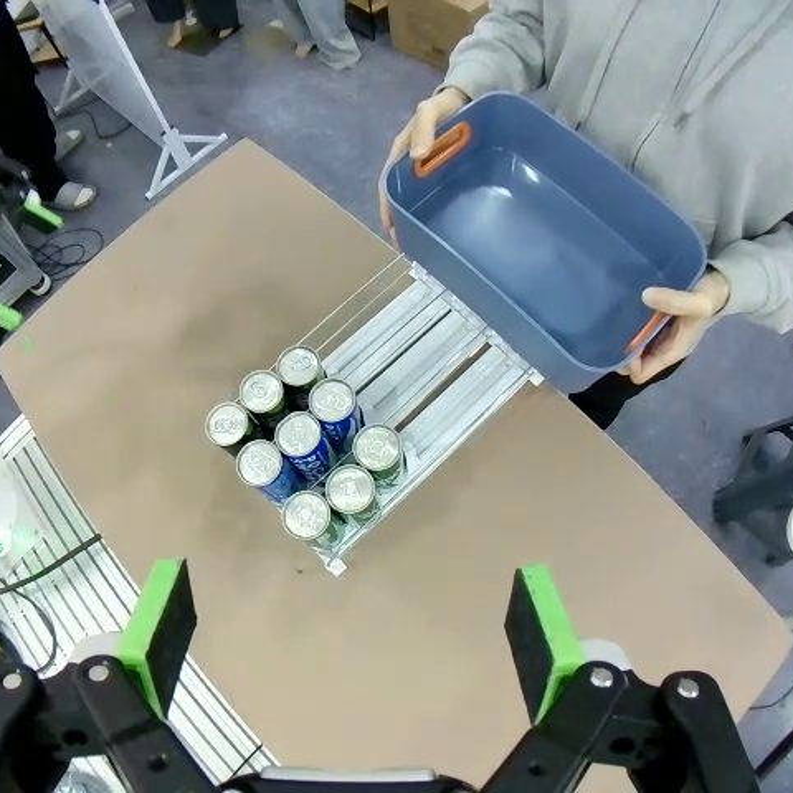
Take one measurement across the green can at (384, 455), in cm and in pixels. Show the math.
Actual size ~ 5.2 cm
Edge pixels: (354, 455), (403, 455)
Size in pixels = 403 - 354 = 49 px
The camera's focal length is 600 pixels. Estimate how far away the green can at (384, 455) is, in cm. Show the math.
Distance from the camera = focal length * actual size / size in pixels = 600 * 5.2 / 49 = 63.7 cm
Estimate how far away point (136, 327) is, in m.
0.883
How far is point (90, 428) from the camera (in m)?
0.840
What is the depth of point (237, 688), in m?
0.698
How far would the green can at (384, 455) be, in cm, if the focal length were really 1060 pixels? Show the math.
Distance from the camera = focal length * actual size / size in pixels = 1060 * 5.2 / 49 = 112.5 cm
